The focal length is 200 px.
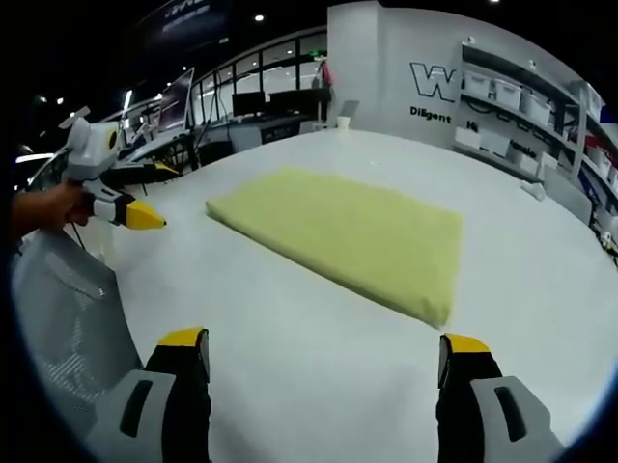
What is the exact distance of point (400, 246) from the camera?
8.78 inches

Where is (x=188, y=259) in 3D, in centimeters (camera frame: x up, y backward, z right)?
(-2.3, -22.0, -16.8)

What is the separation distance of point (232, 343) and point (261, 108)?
3215mm

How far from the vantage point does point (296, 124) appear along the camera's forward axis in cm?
221.7

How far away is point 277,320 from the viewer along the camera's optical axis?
163 mm

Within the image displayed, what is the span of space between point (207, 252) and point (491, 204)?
56.0 centimetres

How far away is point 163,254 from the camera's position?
0.748 ft

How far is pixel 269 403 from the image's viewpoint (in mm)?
106

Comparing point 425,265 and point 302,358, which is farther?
point 425,265

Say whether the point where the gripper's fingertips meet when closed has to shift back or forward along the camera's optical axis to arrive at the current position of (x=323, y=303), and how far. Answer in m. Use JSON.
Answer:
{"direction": "forward", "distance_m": 0.049}

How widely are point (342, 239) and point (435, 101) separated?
8.684 ft

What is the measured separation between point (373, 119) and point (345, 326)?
2.761 m

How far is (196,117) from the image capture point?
4691 mm

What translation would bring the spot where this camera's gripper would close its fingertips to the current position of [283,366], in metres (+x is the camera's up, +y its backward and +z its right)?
(-0.038, -0.003, -0.039)

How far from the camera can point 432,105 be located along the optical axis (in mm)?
1805

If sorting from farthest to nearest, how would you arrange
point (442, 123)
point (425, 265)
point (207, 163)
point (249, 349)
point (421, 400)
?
point (207, 163), point (442, 123), point (425, 265), point (249, 349), point (421, 400)

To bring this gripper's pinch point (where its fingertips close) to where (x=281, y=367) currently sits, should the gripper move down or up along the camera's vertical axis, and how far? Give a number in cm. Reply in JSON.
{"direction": "down", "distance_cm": 3.8}

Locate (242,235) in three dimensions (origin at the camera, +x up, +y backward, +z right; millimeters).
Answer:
(8, -258, -103)

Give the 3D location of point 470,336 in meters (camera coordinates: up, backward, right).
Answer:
(-0.087, -0.135, 0.137)

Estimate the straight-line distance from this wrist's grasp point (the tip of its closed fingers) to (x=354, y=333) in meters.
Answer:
0.035

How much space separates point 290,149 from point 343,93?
2.211 metres

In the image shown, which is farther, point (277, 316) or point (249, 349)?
point (277, 316)

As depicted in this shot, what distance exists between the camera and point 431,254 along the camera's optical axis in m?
0.208

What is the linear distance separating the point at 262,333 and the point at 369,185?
12.20 inches

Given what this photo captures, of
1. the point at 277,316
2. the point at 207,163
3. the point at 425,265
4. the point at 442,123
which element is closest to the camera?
the point at 277,316

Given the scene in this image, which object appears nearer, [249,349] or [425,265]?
[249,349]

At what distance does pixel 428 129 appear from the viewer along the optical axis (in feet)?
6.588
